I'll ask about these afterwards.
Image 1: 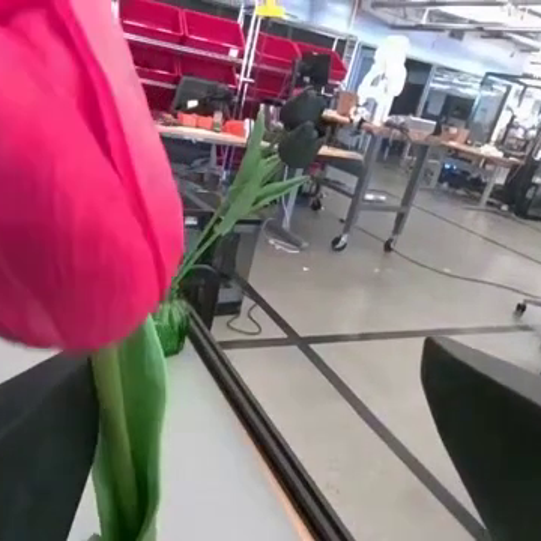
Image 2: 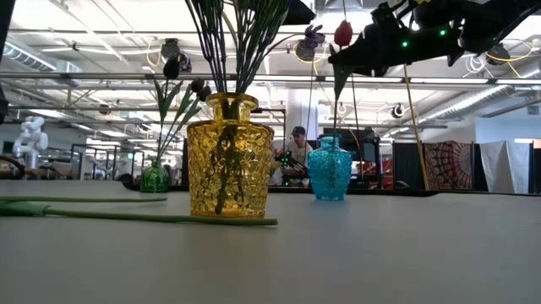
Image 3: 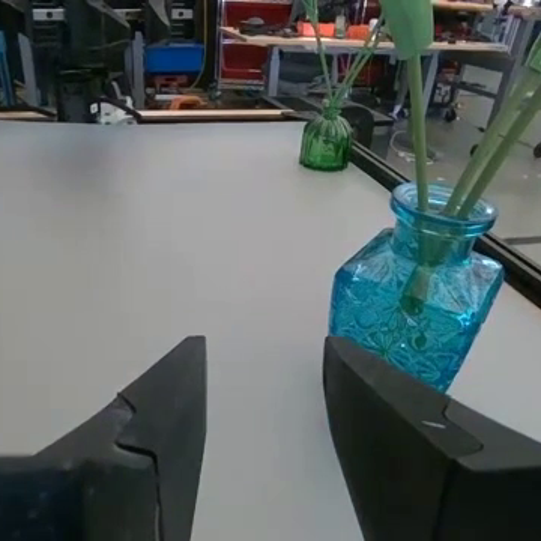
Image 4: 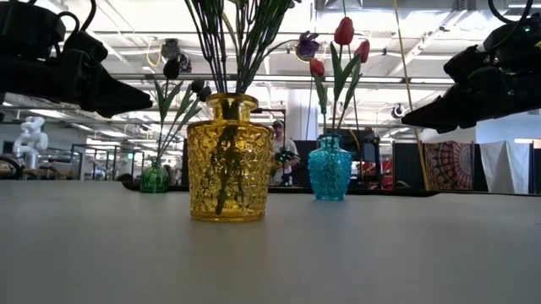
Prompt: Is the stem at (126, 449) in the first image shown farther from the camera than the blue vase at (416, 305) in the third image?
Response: No

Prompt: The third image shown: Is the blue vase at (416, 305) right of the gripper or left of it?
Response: Right

